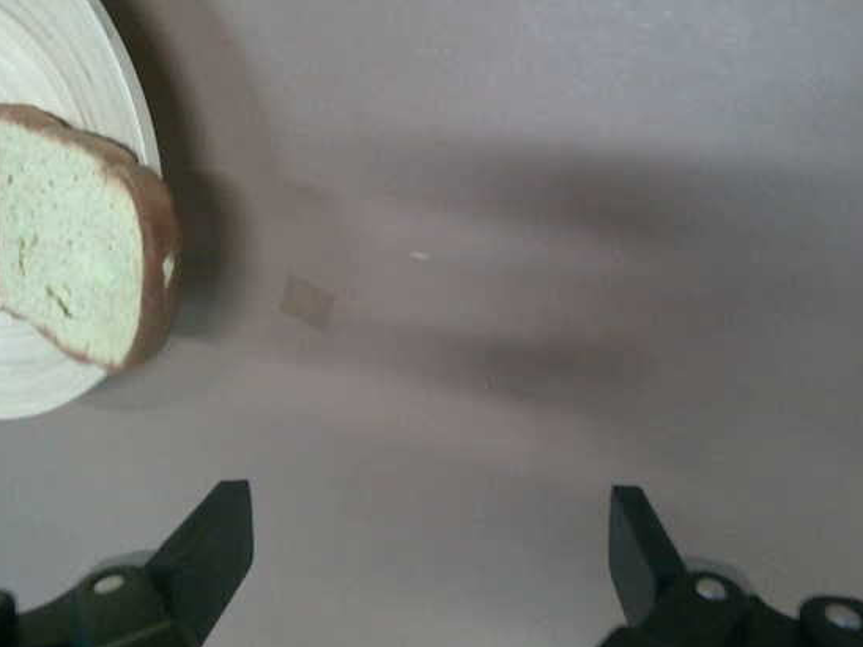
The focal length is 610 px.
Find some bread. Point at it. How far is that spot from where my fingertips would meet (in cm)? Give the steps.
Where the fingertips would meet: at (436, 499), depth ~ 16.4 cm
Bread: at (73, 252), depth ~ 29.1 cm
Forward = object depth - fingertip depth = 29.1 - 16.4 = 12.7 cm
Right of the fingertips ~ -18.3 cm
Down from the fingertips ~ -7.2 cm
Total distance = sqrt(forward**2 + right**2 + down**2) = sqrt(12.7**2 + (-18.3)**2 + (-7.2)**2) = 23.4 cm
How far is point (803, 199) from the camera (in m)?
0.260
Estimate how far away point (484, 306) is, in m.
0.310
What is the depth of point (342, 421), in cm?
35.0
